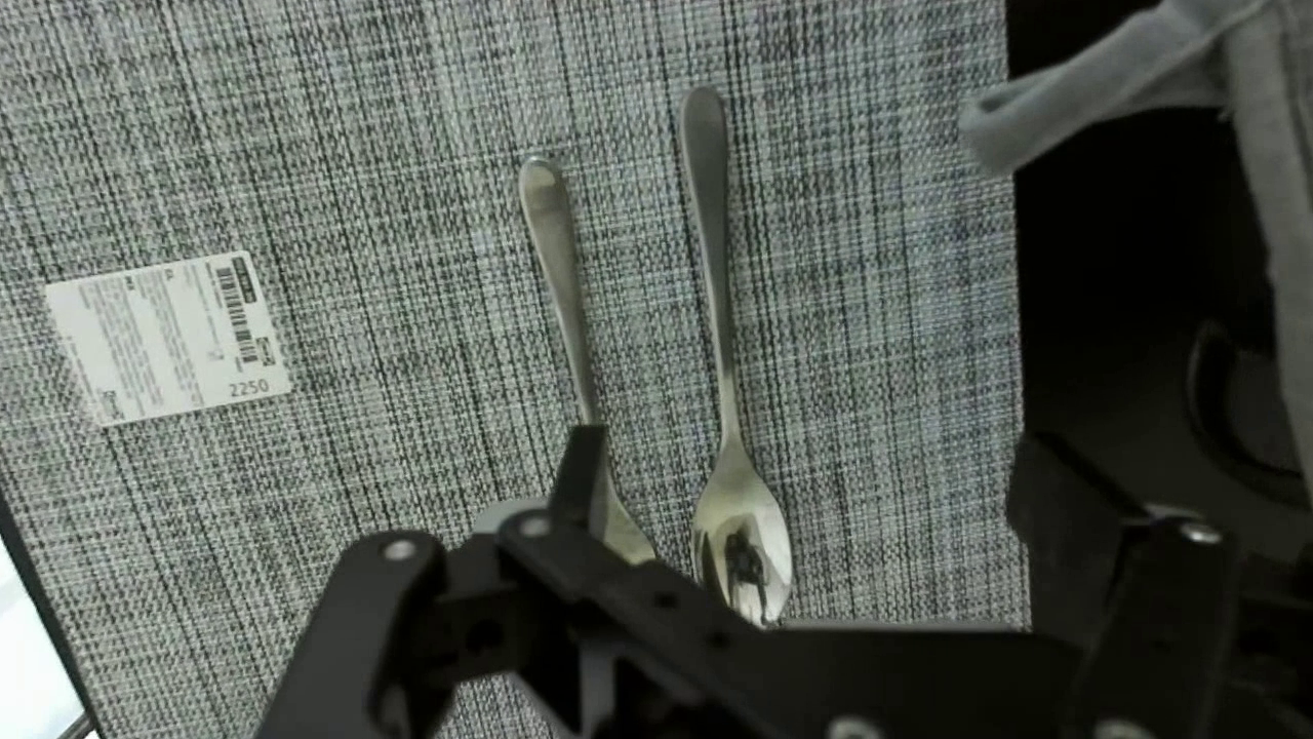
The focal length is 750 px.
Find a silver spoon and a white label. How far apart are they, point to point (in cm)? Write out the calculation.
Silver spoon: pixel (724, 379), depth ≈ 23.8 cm
White label: pixel (169, 338), depth ≈ 22.5 cm
Gap across the image ≈ 16.8 cm
Depth gap = 23.8 - 22.5 = 1.3 cm
Distance = sqrt(gap across the image^2 + depth gap^2) = sqrt(16.8^2 + 1.3^2) = 16.9 cm
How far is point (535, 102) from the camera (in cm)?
21.6
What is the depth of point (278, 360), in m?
0.230
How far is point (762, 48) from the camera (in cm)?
21.7
